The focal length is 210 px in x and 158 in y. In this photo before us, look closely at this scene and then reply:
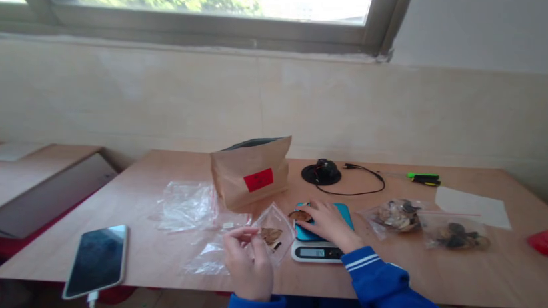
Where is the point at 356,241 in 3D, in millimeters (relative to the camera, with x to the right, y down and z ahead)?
(139, 193, 317)

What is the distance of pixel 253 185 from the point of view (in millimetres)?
474

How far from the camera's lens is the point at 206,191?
1.908 ft

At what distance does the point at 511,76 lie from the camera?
0.458 metres

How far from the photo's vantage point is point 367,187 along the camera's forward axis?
577mm

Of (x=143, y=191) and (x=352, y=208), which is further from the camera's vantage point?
(x=143, y=191)

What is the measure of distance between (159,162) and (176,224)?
345mm

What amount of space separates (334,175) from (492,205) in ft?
1.437

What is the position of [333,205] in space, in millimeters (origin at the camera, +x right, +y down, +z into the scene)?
(127, 146, 425)

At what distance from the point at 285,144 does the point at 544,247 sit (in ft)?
2.051

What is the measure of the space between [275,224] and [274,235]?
37 mm

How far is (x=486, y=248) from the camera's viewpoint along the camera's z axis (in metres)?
0.362

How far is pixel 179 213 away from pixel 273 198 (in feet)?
0.747

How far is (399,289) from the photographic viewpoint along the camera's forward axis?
23.4cm

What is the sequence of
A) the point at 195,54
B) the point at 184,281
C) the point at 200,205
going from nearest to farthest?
the point at 184,281 → the point at 200,205 → the point at 195,54

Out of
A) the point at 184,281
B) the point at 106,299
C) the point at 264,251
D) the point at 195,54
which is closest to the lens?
the point at 264,251

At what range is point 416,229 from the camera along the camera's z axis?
0.404 m

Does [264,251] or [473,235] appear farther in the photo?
[473,235]

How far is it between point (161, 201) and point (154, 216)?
51 millimetres

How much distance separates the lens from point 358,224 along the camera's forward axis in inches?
17.82

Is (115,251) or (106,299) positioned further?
(106,299)

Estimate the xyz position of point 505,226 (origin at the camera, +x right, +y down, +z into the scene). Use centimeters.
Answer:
(56.0, 22.8, 41.7)

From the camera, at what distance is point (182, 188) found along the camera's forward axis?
567mm
